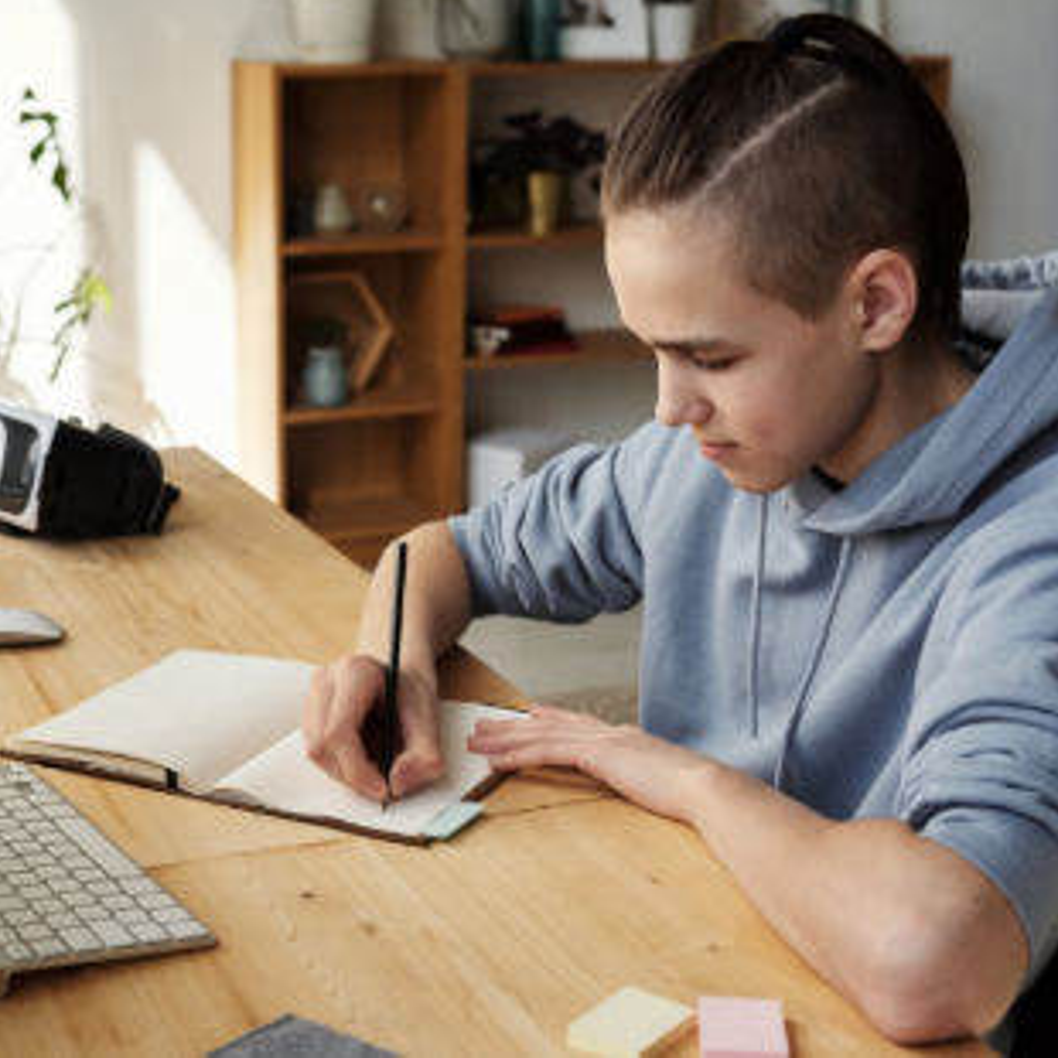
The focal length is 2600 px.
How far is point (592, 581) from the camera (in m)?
1.887
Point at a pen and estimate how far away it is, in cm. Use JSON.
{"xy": [394, 687], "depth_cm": 156.0}
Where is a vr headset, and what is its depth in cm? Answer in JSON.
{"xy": [49, 472], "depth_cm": 208.0}
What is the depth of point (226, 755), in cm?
159.5
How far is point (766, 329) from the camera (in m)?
1.510
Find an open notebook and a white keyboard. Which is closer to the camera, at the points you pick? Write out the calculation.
Open notebook: at (244, 745), depth ≈ 161.2 cm
White keyboard: at (8, 871), depth ≈ 143.9 cm
Depths: 143.9 < 161.2
Closer: white keyboard
